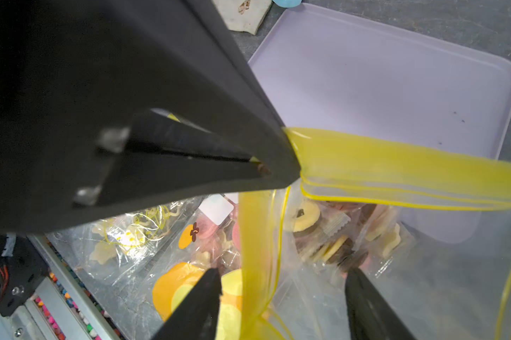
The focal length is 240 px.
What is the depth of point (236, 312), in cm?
24.7
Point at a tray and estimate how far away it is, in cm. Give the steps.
Location: (379, 90)
Edges: (254, 53), (509, 120)
Size in pixels = √((509 - 254)² + (120 - 53)²) = 264 px
True size ≈ 39.1 cm
Depth = focal length · true size / size in pixels = 240 · 39.1 / 264 = 35.5 cm
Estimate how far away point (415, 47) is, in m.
0.381
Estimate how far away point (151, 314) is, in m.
0.304
